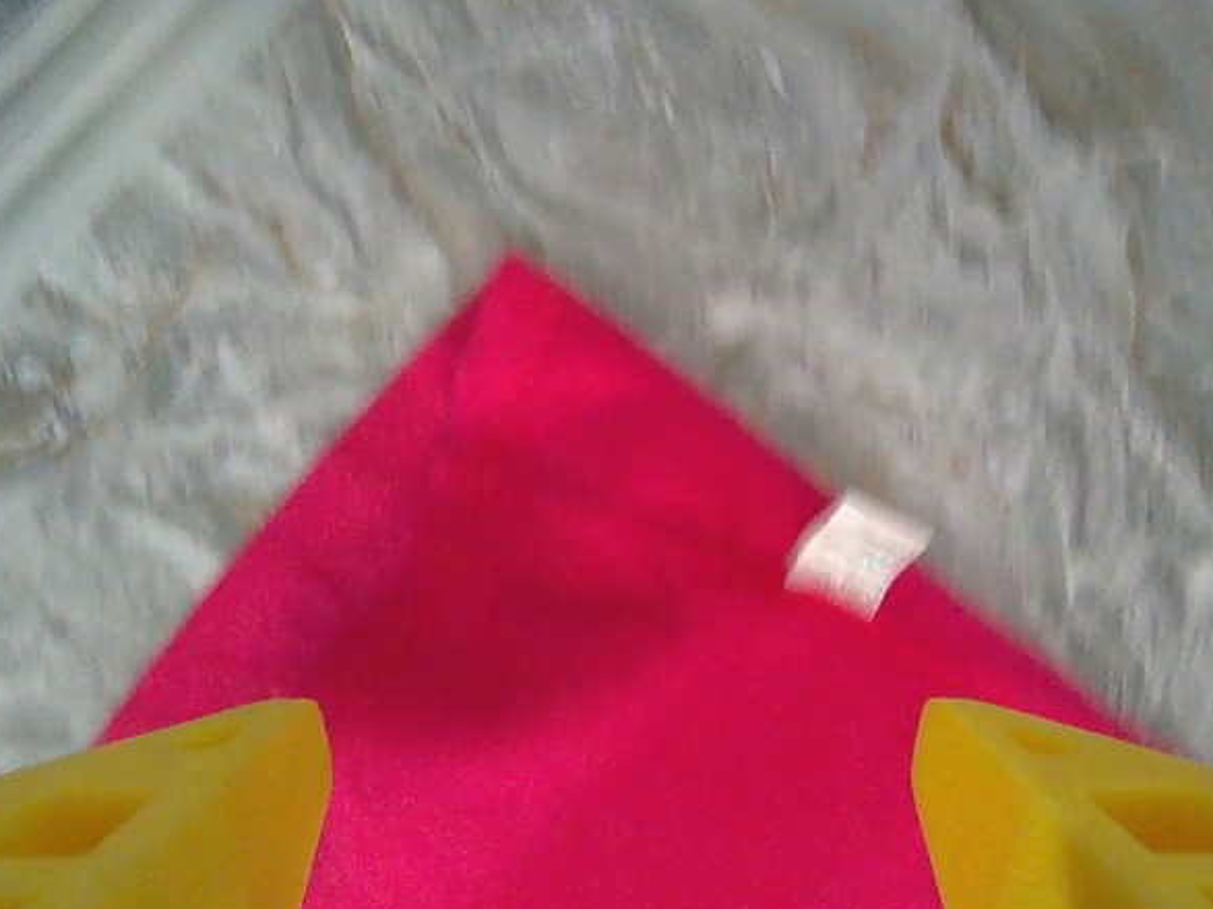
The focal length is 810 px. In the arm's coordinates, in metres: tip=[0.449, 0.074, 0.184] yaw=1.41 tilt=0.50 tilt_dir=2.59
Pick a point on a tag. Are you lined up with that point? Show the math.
Tag: at (856, 556)
Going straight down, the gripper lands at: (521, 576)
Error right in the image ≈ 0.090 m
Error up in the image ≈ 0.005 m
Image right, in the arm's axes = (cos(yaw), sin(yaw)) = (cos(1.41), sin(1.41)) = (0.160, 0.987)
Image up, in the arm's axes = (-sin(yaw), cos(yaw)) = (-0.987, 0.160)
Move = error right × image right + error up × image up = 0.090 × (0.160, 0.987) + 0.005 × (-0.987, 0.160) = (0.009, 0.090) m
Goal = tip + move = (0.449, 0.074) + (0.009, 0.090) = (0.458, 0.164) m
Distance to move = √(0.009² + 0.090²) = 0.090 m
Lined up (within 0.02 m)? 0.090 ≥ 0.02, so no
